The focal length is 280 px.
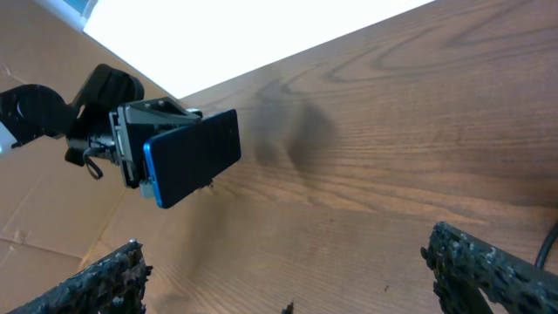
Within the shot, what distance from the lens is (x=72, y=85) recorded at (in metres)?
0.83

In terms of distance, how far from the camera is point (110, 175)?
89.2 cm

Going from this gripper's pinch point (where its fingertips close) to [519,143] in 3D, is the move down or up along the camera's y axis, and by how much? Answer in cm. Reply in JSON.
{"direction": "up", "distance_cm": 4.6}

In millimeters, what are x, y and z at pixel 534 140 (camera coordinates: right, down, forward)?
(240, -14, 260)

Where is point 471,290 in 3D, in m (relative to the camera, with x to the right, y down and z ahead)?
(0.046, 0.032, 0.066)

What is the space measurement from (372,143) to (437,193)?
4.30 inches

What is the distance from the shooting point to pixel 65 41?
81.8 cm

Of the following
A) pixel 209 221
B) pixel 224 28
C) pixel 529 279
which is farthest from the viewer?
pixel 224 28

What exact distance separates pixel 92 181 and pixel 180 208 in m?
0.42

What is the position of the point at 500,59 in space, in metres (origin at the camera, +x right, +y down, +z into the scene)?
(0.257, -0.110, 0.320)

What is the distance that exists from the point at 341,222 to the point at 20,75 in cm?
91.9

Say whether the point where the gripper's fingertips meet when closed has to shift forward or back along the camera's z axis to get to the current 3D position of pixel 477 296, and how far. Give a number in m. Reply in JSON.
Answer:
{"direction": "back", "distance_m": 0.030}

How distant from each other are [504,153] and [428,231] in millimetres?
104

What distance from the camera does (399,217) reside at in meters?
0.30

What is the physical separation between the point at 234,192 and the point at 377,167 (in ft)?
0.89

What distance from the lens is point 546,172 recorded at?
0.24 metres

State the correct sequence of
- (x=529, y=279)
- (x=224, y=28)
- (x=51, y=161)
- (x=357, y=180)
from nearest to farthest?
(x=529, y=279) < (x=357, y=180) < (x=224, y=28) < (x=51, y=161)

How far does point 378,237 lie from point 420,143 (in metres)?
0.12

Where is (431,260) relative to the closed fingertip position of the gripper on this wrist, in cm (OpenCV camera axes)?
(4.9, -0.2, -0.6)

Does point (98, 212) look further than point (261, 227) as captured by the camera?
Yes

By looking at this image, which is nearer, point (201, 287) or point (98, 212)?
point (201, 287)

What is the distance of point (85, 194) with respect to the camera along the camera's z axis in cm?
85.0

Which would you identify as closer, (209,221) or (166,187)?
(166,187)

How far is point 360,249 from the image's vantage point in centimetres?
31.5

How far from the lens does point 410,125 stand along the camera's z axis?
35.6 cm

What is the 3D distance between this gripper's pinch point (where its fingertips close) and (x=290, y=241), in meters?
0.30

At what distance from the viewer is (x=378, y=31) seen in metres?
0.49
